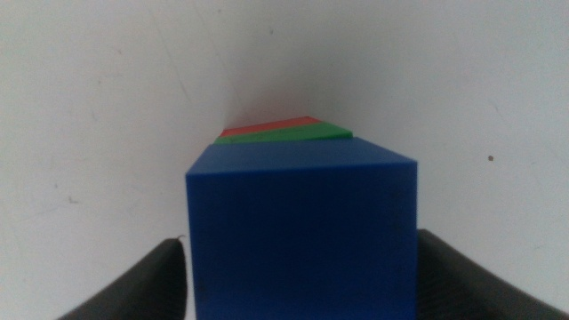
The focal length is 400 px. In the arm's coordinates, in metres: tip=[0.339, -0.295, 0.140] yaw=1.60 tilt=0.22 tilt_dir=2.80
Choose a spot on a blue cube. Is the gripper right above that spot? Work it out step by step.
Blue cube: at (302, 232)
Where the gripper would land: (301, 258)
Error right in the image ~ -0.002 m
Error up in the image ~ 0.019 m
Image right, in the arm's axes = (cos(yaw), sin(yaw)) = (cos(1.60), sin(1.60)) = (-0.029, 1.000)
Image up, in the arm's axes = (-sin(yaw), cos(yaw)) = (-1.000, -0.029)
Move = error right * image right + error up * image up = -0.002 * (-0.029, 1.000) + 0.019 * (-1.000, -0.029) = (-0.019, -0.003) m
Target = tip + move = (0.339, -0.295) + (-0.019, -0.003) = (0.320, -0.298) m
Distance to move = sqrt((-0.019)**2 + (-0.003)**2) = 0.019 m
Lined up (within 0.02 m)? 0.019 < 0.02, so yes
